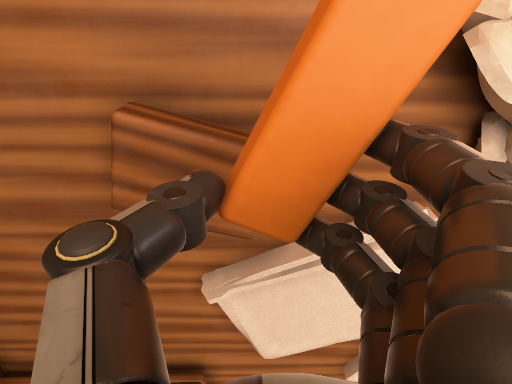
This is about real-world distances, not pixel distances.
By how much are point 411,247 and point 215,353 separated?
0.60 metres

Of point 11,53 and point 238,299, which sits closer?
point 11,53

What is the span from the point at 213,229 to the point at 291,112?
0.828 feet

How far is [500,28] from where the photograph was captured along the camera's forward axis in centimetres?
23.3

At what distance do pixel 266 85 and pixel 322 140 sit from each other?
205 mm

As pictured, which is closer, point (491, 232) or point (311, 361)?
point (491, 232)

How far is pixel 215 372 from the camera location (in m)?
0.62

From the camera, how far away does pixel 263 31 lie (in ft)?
0.91

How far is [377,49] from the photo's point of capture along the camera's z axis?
0.341ft

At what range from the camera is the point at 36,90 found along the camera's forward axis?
302 mm

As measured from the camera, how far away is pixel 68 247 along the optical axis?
9.1 centimetres

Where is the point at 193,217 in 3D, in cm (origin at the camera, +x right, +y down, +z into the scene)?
(-2.9, 1.2, 12.5)

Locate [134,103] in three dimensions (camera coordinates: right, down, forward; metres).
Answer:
(-0.134, -0.098, 0.300)

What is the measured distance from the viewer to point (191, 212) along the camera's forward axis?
12.3 cm

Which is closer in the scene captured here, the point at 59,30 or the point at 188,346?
the point at 59,30

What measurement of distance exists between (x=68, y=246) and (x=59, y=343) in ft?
0.11

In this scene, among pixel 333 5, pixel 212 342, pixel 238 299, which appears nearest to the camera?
pixel 333 5

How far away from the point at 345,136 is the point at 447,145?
3.8cm

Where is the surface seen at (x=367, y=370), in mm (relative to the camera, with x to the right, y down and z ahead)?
(39, 63, 96)

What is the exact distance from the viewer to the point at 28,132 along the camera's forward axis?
1.072 ft

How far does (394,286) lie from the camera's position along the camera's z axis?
12.0 centimetres

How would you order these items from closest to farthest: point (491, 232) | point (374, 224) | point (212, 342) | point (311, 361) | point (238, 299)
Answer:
point (491, 232) < point (374, 224) < point (238, 299) < point (212, 342) < point (311, 361)

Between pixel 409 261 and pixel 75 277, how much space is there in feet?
0.38
